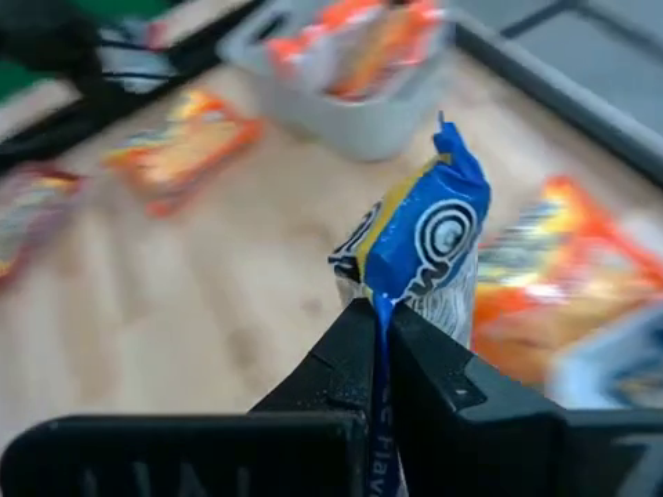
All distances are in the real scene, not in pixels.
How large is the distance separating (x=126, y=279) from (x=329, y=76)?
0.882ft

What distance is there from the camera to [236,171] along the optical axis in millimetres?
470

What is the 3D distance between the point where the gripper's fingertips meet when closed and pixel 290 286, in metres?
0.28

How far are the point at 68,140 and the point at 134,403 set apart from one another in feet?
1.17

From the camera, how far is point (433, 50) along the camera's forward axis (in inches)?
15.15

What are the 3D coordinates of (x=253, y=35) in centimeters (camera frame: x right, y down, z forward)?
(-8.0, -22.0, 46.3)

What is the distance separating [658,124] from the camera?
1.34 metres

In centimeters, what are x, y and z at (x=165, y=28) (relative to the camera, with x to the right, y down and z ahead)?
(-23.5, -31.2, 63.7)

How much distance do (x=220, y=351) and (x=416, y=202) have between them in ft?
0.99

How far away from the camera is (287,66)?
385 mm

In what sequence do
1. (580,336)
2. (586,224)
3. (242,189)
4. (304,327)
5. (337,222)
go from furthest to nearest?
1. (242,189)
2. (337,222)
3. (304,327)
4. (586,224)
5. (580,336)

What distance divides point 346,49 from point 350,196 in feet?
0.42

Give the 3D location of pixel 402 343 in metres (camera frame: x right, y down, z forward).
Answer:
(0.013, 0.017, 0.081)

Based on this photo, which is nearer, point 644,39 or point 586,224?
point 586,224

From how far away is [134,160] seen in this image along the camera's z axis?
1.511ft

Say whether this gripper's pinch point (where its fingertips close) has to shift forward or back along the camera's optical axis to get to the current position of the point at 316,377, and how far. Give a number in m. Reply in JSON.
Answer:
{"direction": "back", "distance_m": 0.042}

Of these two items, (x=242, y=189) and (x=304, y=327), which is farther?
(x=242, y=189)

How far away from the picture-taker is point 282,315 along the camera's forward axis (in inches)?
14.67

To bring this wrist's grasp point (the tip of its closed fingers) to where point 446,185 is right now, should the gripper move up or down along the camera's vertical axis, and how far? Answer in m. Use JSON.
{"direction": "up", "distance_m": 0.033}

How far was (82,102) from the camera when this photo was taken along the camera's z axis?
0.54 metres

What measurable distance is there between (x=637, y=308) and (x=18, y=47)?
58.8 centimetres

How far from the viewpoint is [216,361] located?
1.204ft

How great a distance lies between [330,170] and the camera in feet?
1.44

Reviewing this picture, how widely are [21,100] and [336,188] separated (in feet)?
1.69

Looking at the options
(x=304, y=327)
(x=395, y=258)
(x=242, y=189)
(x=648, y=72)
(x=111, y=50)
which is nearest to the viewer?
(x=395, y=258)

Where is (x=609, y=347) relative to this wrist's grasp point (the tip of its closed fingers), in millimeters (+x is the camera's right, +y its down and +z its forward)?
(132, 34, 121)

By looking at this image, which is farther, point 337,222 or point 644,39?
point 644,39
